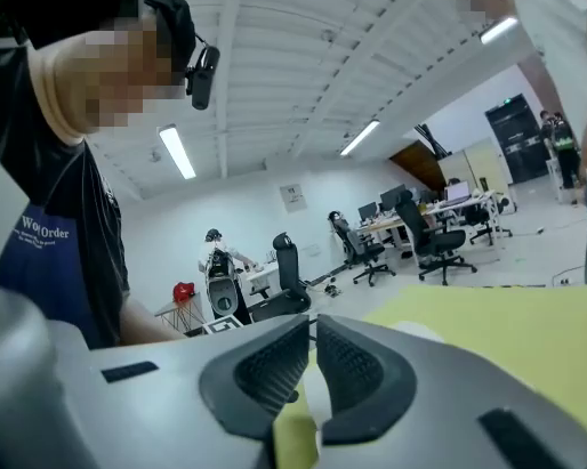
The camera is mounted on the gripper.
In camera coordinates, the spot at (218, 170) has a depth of 3.4 m.
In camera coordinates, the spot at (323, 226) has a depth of 3.8 m.
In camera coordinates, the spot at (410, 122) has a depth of 3.0 m.
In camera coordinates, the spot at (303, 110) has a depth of 2.5 m.
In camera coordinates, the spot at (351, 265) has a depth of 3.7 m.
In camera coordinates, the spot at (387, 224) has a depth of 2.5 m.
